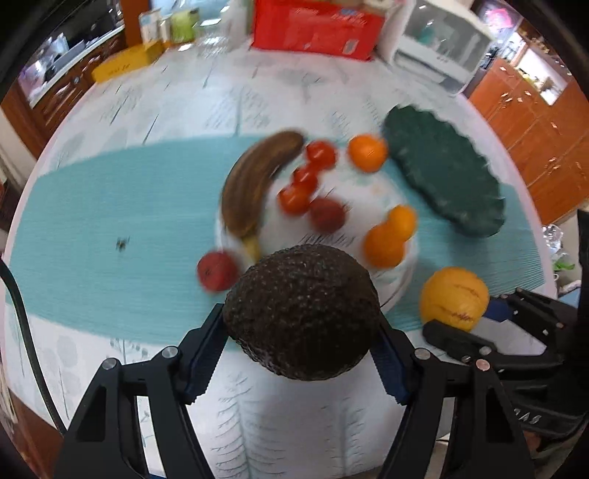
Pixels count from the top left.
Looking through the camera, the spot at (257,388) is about 16.9 centimetres away.
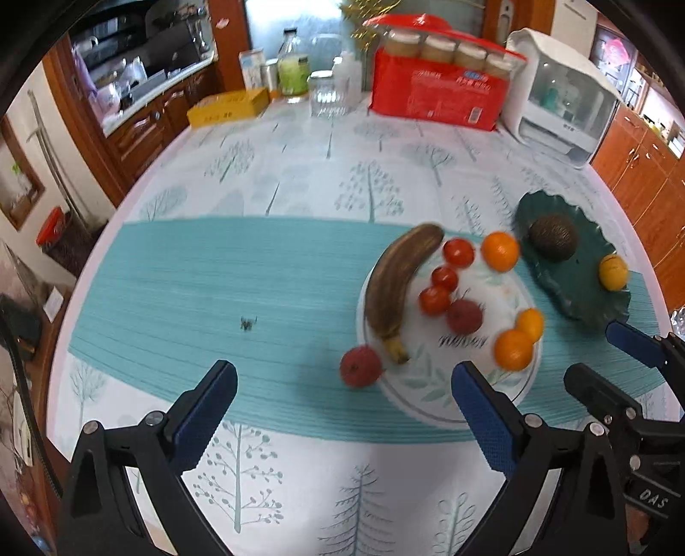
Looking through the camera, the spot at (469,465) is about 16.7 centimetres away.
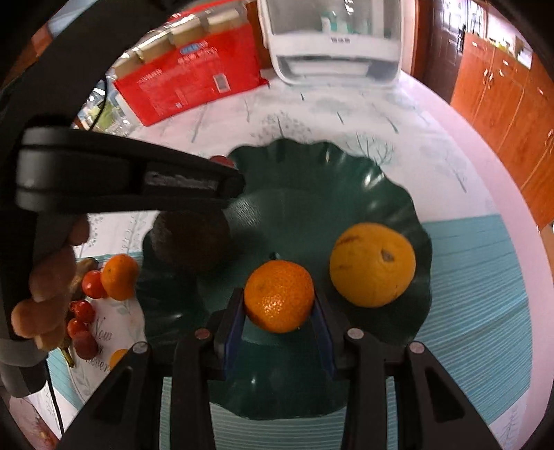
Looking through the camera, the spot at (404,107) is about 26.4 centimetres away.
